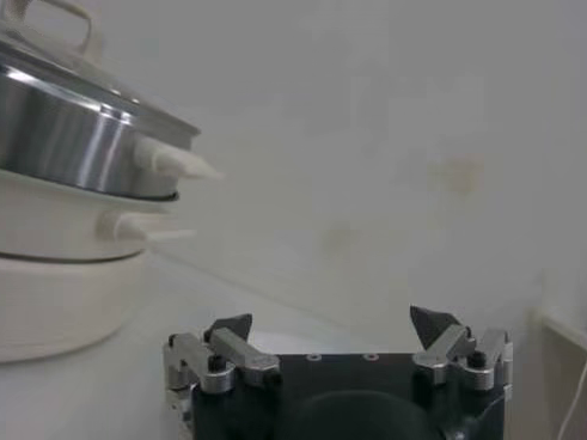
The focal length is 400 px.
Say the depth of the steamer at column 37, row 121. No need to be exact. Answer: 26 cm
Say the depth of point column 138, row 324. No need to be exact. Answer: 44 cm
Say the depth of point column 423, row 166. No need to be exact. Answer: 68 cm
